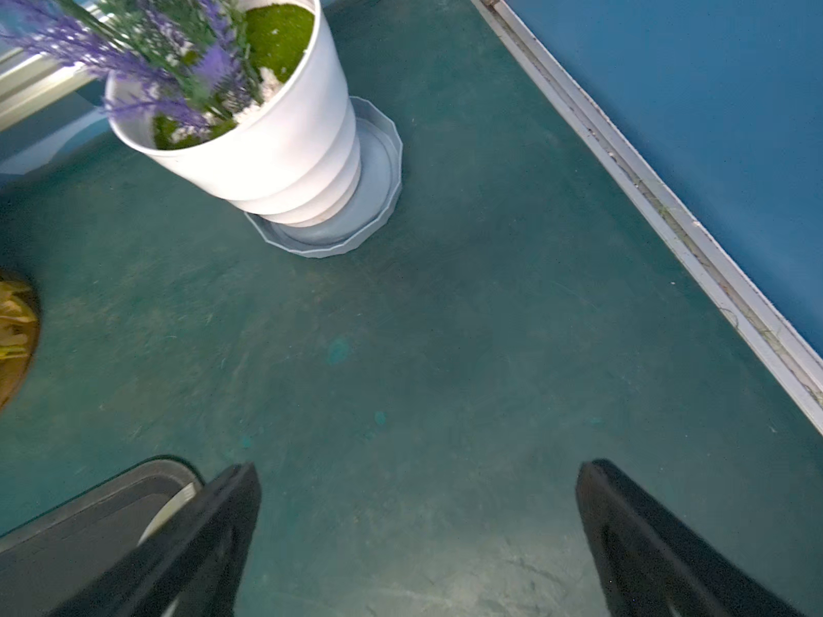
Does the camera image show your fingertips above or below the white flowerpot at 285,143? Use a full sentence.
The fingertips appear below the white flowerpot at 285,143 in the camera image.

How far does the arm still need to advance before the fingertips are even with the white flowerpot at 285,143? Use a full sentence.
In the pointing direction, the distance still to close between the jaws and the white flowerpot at 285,143 is 138 millimeters.

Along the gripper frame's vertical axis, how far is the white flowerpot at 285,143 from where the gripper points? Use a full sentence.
For the arm to point straight at the white flowerpot at 285,143, its up/down shift in gripper coordinates is 74 millimeters up.

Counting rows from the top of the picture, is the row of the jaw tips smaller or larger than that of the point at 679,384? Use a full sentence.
The row number is larger for the jaw tips.

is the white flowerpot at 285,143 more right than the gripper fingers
No

